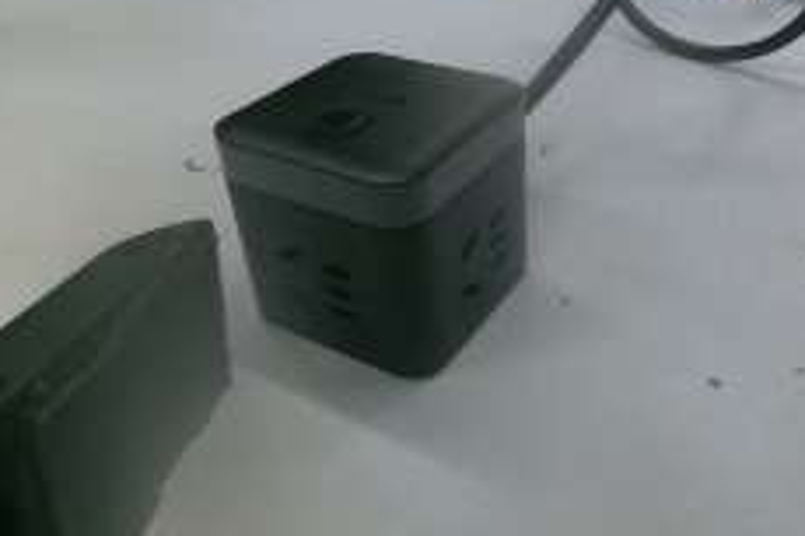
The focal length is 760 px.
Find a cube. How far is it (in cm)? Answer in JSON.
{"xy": [372, 208], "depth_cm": 16.2}
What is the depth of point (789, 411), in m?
0.175
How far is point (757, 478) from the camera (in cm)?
16.1
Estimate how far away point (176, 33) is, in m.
0.401
